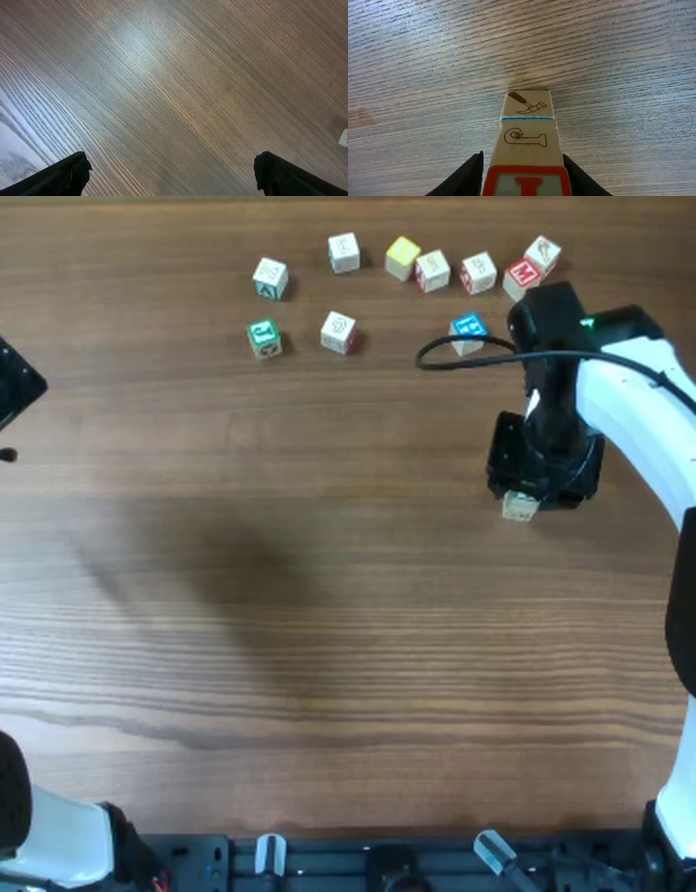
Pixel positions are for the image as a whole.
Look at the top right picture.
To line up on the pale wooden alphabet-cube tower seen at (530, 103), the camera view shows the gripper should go up.
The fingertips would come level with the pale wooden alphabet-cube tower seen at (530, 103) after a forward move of 0.02 m.
